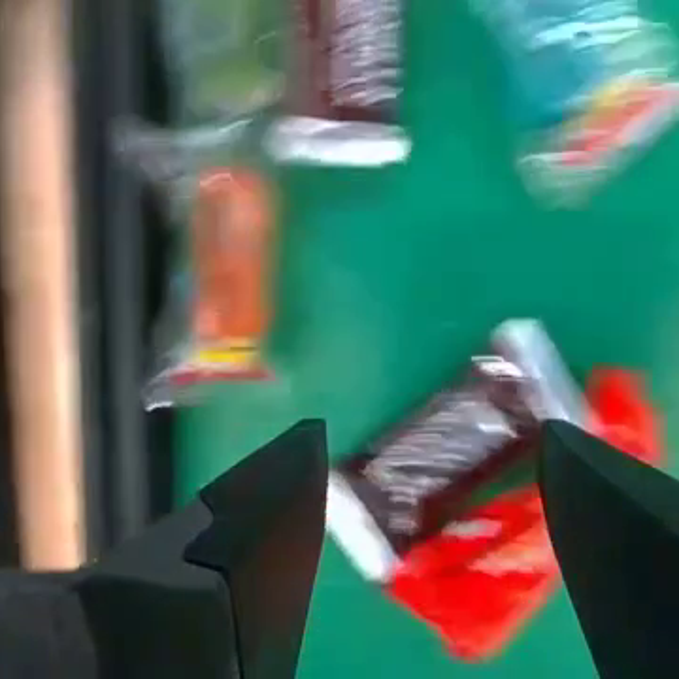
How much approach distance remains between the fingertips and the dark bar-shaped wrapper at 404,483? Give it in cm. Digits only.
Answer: 3.8
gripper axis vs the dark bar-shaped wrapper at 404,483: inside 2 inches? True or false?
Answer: true
